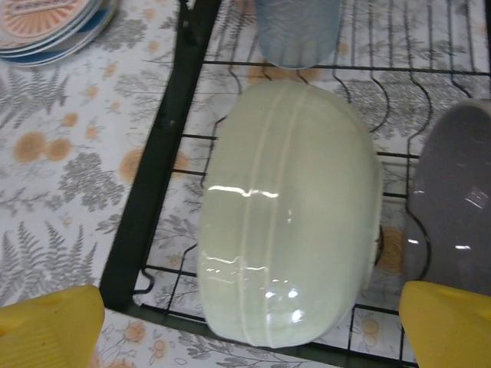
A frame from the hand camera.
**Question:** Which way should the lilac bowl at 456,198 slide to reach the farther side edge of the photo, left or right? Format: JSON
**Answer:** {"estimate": "left"}

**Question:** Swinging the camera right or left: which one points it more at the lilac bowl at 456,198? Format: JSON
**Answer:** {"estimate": "right"}

